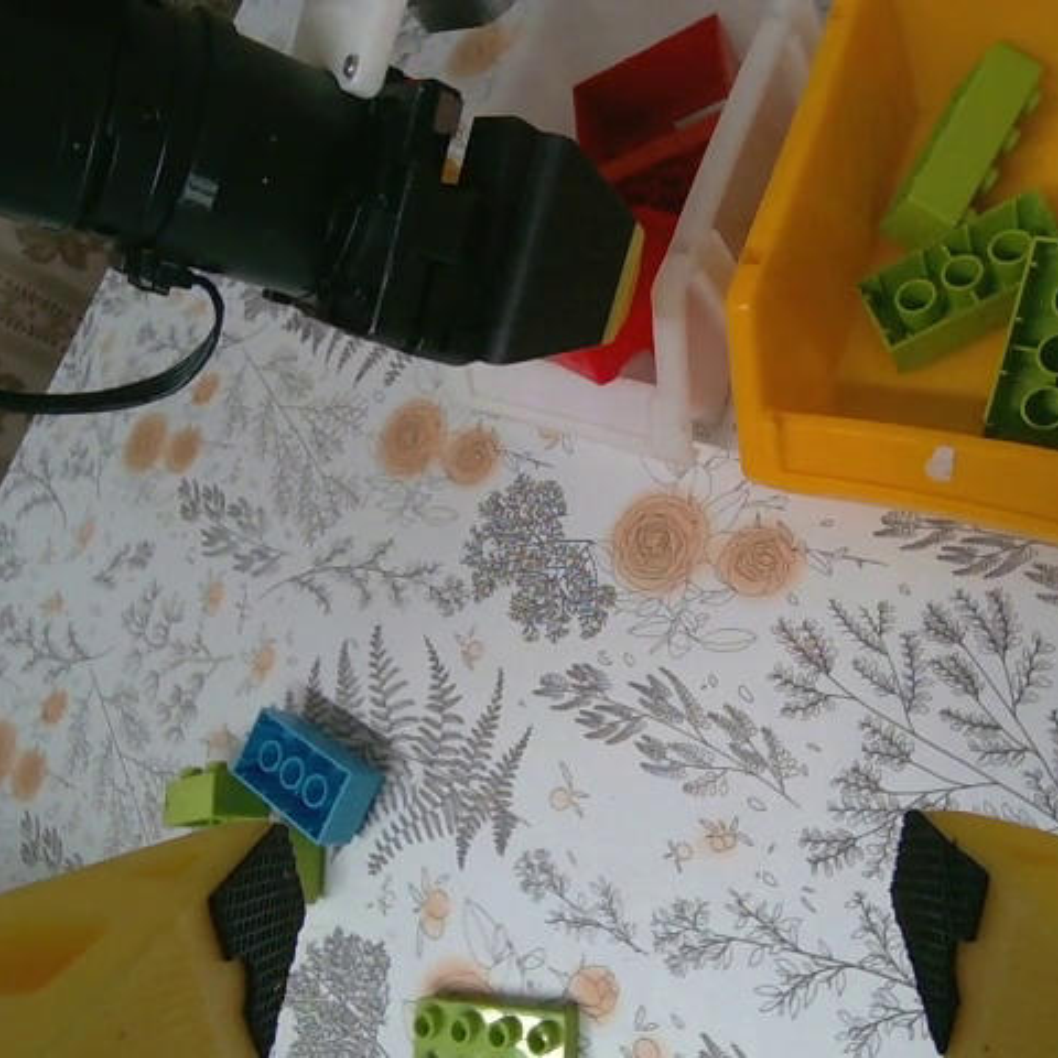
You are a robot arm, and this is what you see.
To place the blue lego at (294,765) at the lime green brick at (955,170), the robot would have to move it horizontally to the right in the image.
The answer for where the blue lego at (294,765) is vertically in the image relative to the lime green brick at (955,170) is down.
